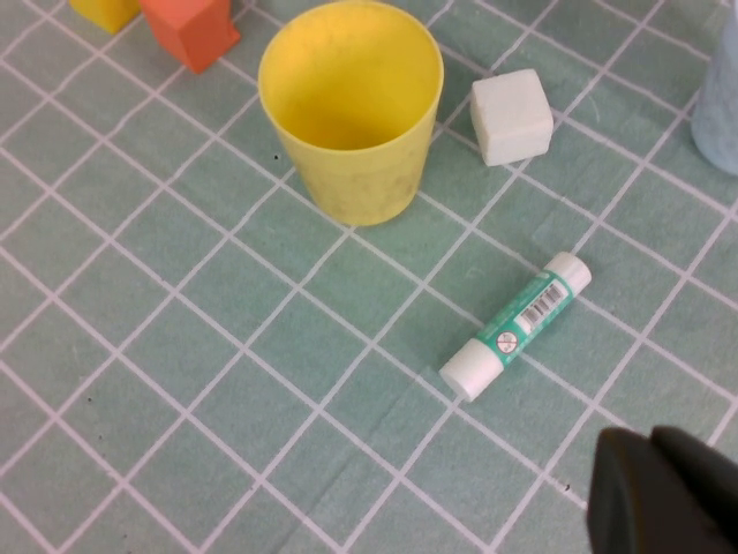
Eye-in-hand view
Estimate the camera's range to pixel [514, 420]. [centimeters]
35.8
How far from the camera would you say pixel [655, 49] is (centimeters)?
44.0
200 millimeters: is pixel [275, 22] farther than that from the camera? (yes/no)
yes
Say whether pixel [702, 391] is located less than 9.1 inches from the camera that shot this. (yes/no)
no
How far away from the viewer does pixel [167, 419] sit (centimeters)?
37.0
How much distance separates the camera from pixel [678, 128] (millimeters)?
417
